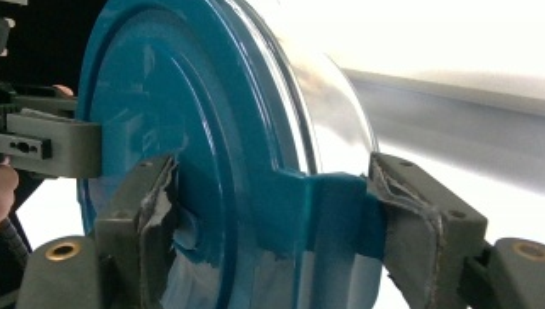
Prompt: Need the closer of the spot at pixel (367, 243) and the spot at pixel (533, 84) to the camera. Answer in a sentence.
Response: It's the spot at pixel (367, 243).

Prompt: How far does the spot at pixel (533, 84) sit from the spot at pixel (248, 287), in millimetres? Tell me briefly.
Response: Looks like 209 mm.

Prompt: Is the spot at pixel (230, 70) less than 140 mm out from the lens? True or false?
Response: true

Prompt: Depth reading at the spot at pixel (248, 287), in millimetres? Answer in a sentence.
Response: I'd estimate 80 mm.

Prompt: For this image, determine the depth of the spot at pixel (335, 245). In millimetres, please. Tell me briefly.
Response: Estimated at 71 mm.

